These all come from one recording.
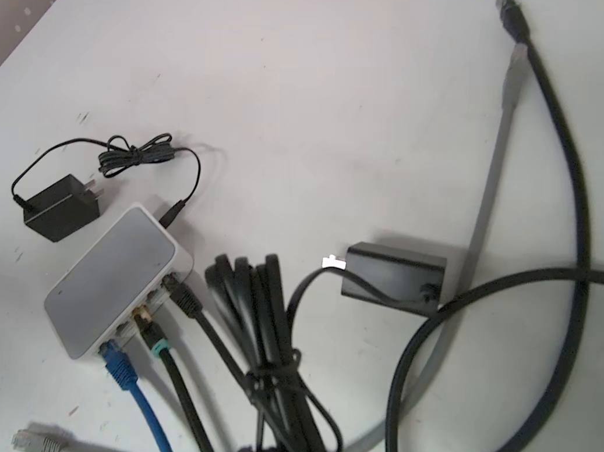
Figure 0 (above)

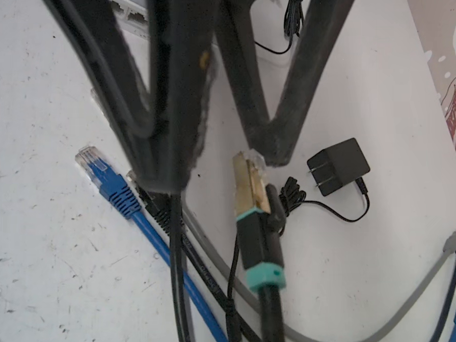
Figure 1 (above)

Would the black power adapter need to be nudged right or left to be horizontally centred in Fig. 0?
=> Right
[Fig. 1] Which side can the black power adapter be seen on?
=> Right
